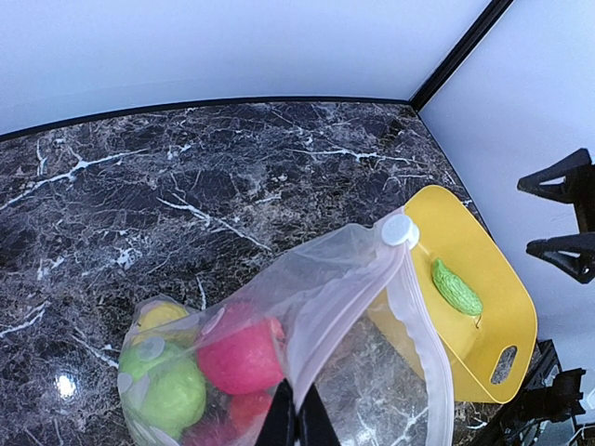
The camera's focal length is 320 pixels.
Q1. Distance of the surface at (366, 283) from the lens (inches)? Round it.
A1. approximately 4 in

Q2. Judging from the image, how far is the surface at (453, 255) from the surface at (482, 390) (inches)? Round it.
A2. approximately 9 in

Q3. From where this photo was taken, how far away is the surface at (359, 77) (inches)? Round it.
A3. approximately 25 in

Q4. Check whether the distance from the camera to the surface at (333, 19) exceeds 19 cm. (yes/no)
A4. yes

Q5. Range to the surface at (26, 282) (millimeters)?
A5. approximately 295 mm

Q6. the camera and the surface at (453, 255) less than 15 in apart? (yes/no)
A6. no

